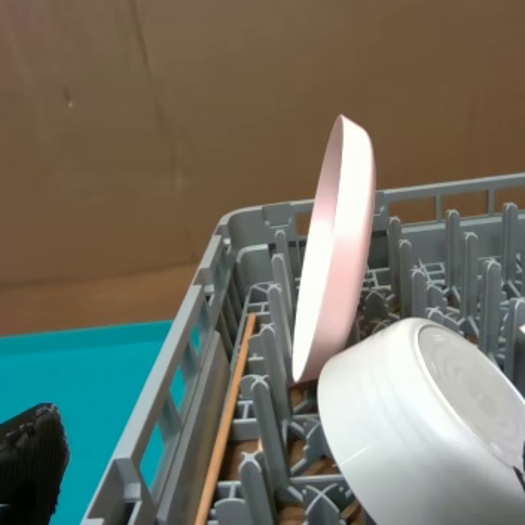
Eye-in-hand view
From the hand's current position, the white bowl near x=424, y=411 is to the right.
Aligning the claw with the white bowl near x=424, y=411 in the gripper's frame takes 5.1 centimeters right and 6.4 centimeters down.
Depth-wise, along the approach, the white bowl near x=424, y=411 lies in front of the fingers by 7.6 centimeters.
